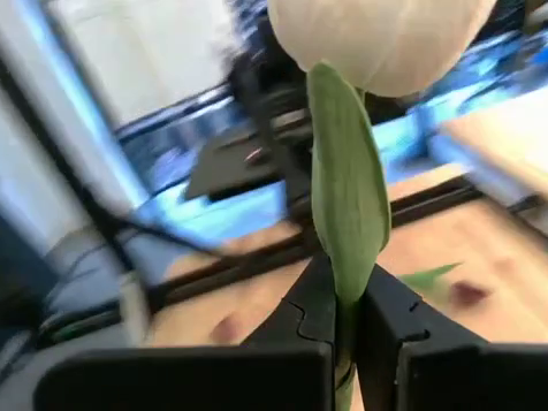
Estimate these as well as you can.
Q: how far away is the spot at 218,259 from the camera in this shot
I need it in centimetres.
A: 80.1 centimetres
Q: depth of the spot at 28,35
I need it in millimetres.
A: 2887 millimetres
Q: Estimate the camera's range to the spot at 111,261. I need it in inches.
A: 29.4 inches
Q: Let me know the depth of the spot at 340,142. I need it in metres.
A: 0.077 metres
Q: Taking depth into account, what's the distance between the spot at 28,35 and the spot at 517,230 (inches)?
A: 134.5 inches
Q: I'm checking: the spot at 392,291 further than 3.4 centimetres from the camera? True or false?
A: true
